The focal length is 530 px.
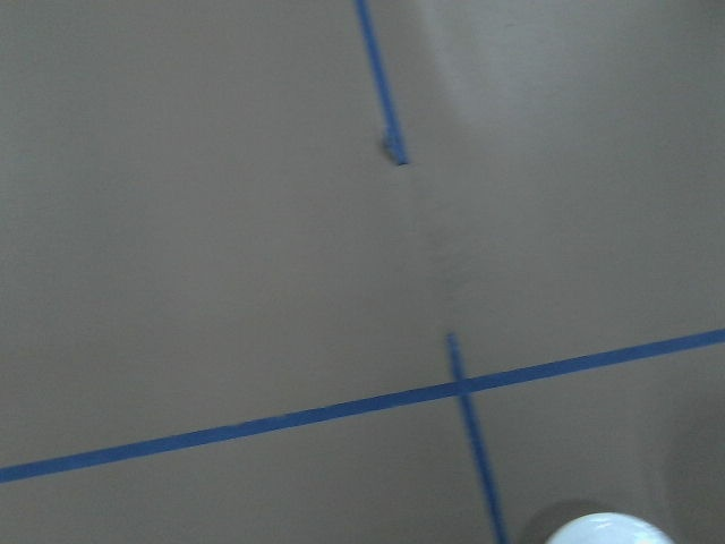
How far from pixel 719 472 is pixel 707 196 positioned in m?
0.22

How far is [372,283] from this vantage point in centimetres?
40.0

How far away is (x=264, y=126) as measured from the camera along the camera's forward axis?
0.42 m

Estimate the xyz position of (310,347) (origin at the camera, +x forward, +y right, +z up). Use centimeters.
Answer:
(38.7, -3.8, -5.4)

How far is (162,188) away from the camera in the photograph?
40.5cm

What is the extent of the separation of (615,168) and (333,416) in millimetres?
302

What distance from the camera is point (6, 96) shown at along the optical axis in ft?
1.35

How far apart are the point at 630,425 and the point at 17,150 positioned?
510 millimetres

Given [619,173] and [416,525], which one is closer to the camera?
[416,525]

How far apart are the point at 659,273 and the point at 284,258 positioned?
0.29 metres

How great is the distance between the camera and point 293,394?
0.38 m

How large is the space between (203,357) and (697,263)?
39.1cm

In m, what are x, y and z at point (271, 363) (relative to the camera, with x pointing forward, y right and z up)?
(0.383, -0.066, -0.065)

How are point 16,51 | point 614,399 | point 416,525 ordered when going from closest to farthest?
1. point 416,525
2. point 614,399
3. point 16,51

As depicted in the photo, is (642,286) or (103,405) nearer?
(103,405)

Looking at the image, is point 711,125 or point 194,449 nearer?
point 194,449

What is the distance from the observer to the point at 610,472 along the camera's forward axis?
1.250 feet

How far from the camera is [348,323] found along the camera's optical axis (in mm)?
392

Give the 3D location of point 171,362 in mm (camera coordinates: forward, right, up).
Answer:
(379, -138, -63)

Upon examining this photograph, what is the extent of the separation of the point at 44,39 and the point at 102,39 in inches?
1.81

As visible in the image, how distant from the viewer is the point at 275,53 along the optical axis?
1.428 ft

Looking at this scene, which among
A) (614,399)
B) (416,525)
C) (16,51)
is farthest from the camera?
(16,51)

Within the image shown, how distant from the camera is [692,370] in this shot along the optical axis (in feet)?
1.31
